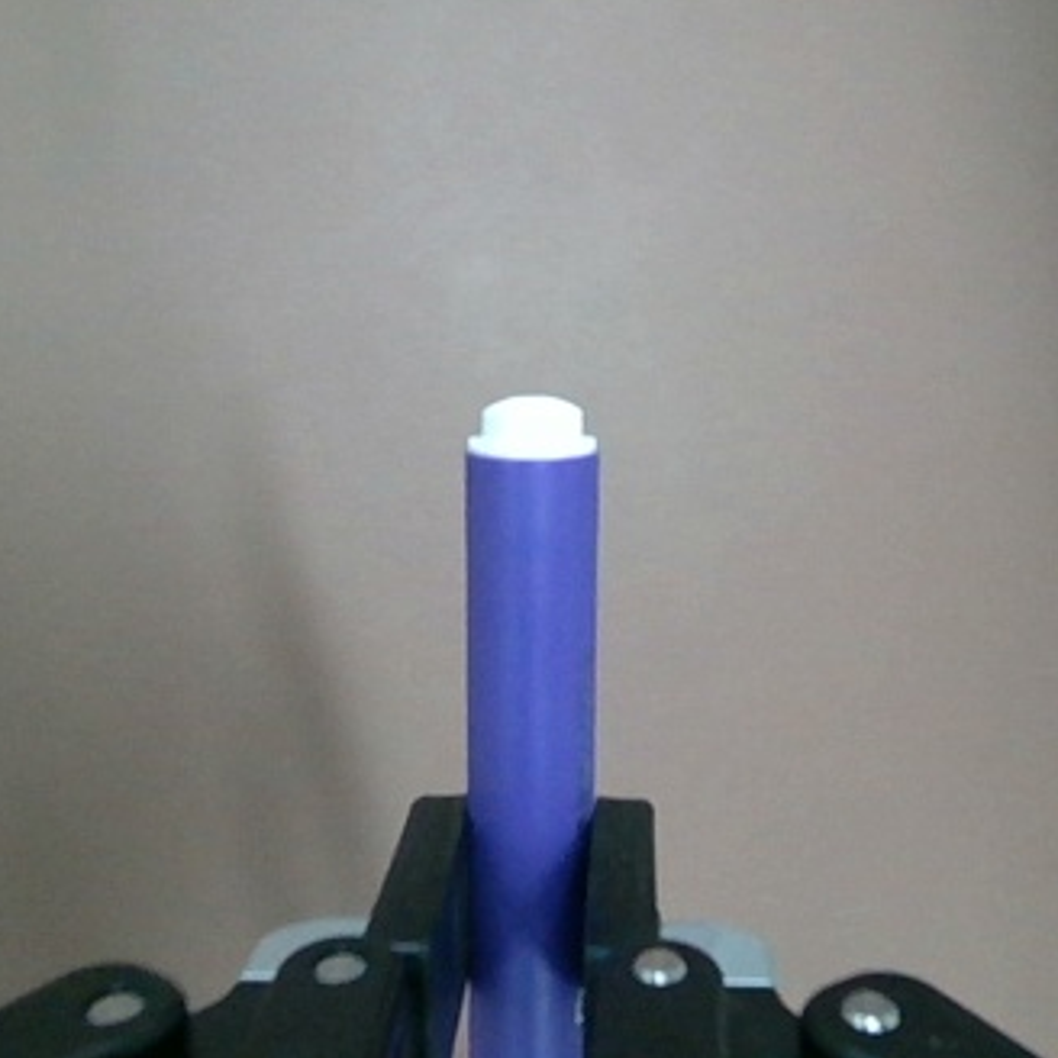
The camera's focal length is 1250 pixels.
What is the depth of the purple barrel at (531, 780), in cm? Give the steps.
True size: about 1.5 cm
Opposite edges: (466, 780), (595, 780)
Apparent size = 595 - 466 = 129 px
Distance = focal length * true size / apparent size = 1250 * 1.5 / 129 = 14.5 cm
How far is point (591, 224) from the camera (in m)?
0.414
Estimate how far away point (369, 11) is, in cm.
40.0
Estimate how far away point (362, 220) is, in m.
0.398
